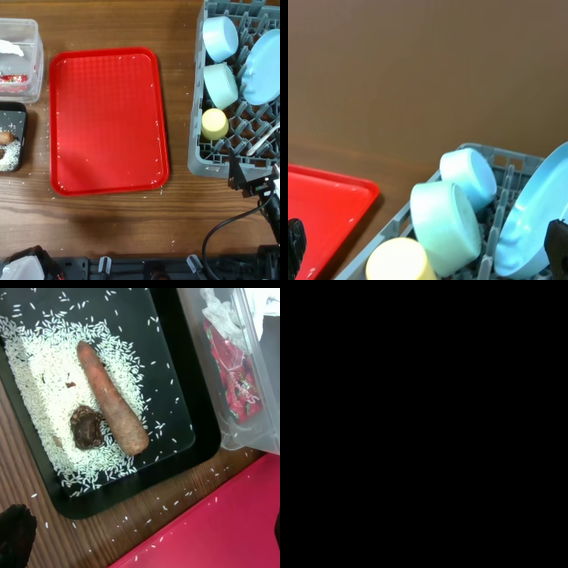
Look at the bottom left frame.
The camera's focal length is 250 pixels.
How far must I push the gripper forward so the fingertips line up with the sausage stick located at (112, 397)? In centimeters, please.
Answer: 17 centimeters
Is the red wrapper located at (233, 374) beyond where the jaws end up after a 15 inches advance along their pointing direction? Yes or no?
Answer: no
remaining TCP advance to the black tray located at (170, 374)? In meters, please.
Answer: 0.23 meters
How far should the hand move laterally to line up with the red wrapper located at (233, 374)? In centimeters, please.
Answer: right: 10 centimeters
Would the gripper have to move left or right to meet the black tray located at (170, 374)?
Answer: right
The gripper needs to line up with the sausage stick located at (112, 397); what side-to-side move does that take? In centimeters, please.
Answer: left: 4 centimeters
